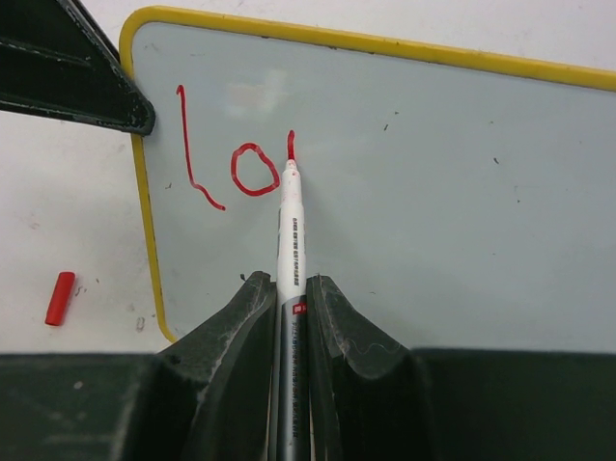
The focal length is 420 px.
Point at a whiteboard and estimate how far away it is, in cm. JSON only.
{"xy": [492, 203], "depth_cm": 17.2}
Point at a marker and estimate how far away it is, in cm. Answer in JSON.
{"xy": [290, 217], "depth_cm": 15.3}
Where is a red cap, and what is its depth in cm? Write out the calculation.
Location: (59, 297)
Opposite edges: (52, 325), (69, 271)
Size in the image = √((69 − 52)² + (325 − 271)²) = 57 px
Physical size ≈ 4.3 cm
Depth = focal length × physical size ÷ size in the image = 420 × 4.3 ÷ 57 = 31.7 cm
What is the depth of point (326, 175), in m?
0.187
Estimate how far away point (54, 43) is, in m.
0.163
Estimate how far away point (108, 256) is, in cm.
34.8
